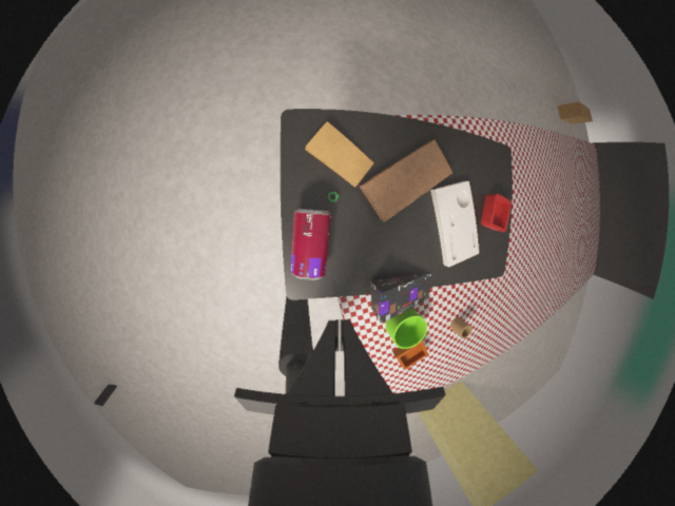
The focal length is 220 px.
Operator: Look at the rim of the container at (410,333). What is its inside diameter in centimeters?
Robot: Approximately 8.1 centimeters.
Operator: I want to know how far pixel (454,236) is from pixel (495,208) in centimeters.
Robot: Approximately 14.6 centimeters.
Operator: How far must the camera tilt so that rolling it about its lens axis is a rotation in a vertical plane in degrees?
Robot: Approximately 74°.
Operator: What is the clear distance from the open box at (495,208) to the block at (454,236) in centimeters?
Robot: Approximately 4.0 centimeters.
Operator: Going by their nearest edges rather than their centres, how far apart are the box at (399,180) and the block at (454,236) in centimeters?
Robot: Approximately 0.9 centimeters.
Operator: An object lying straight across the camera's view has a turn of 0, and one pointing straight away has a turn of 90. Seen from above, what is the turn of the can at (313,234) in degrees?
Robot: Approximately 84°.
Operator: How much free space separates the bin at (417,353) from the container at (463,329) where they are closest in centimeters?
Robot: Approximately 9.4 centimeters.
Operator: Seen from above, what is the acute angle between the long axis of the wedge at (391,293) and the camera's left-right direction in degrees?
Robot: Approximately 3°.
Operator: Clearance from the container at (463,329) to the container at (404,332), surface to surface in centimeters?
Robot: Approximately 11.8 centimeters.
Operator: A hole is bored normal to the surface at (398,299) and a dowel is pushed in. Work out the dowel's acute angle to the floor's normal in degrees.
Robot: Approximately 24°.
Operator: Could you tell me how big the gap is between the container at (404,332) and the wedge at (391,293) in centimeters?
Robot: Approximately 1.0 centimeters.
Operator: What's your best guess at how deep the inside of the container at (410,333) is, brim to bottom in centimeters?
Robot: Approximately 5.1 centimeters.
